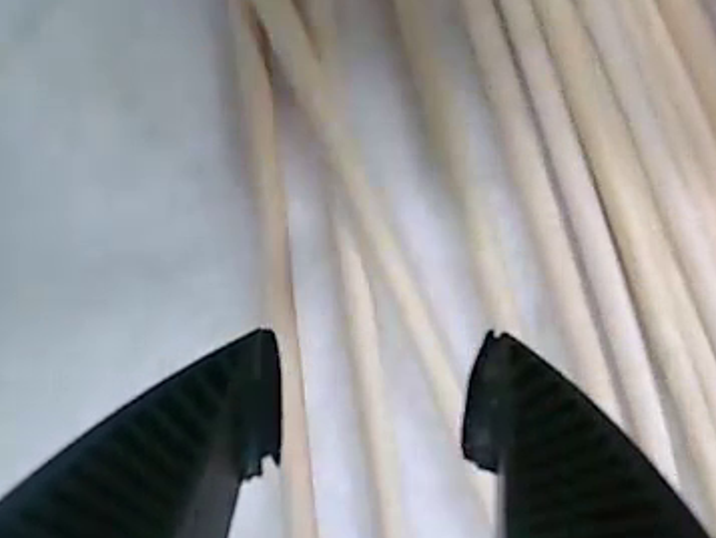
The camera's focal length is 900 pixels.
[INFO] the loose chopsticks @ x=548, y=139 camera range: 0.153 meters.
[INFO] pixel x=370, y=420 camera range: 0.158 meters.
[INFO] pixel x=301, y=422 camera range: 0.157 meters.
[INFO] pixel x=289, y=404 camera range: 0.156 meters.
